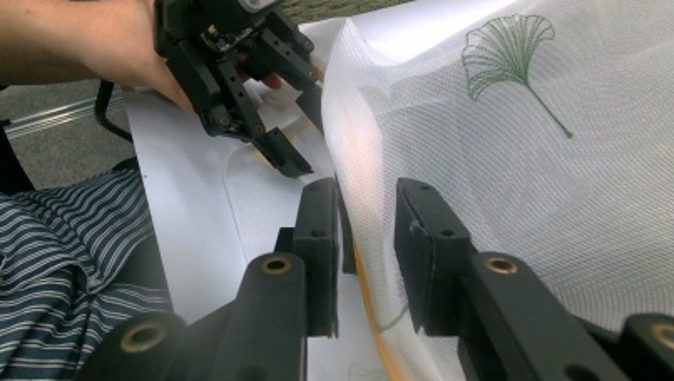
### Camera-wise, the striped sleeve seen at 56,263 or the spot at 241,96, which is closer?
Measured from the camera, the closer of the striped sleeve seen at 56,263 and the spot at 241,96 is the spot at 241,96.

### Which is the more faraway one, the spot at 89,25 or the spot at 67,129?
Comparing how far the spot at 89,25 and the spot at 67,129 are from the camera, the farther is the spot at 67,129.

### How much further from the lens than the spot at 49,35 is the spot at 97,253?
The additional distance from the camera to the spot at 97,253, beyond the spot at 49,35, is 6.8 cm.

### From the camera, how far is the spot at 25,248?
The depth of the spot at 25,248 is 27.2 cm.

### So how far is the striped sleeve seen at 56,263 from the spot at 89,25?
The distance separating the striped sleeve seen at 56,263 and the spot at 89,25 is roughly 17.6 cm.

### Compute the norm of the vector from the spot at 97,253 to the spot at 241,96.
The spot at 97,253 and the spot at 241,96 are 21.2 cm apart.

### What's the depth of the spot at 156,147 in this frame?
From the viewpoint of this photo, the spot at 156,147 is 27.7 cm away.

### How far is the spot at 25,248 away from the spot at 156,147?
The distance of the spot at 25,248 from the spot at 156,147 is about 12.4 cm.

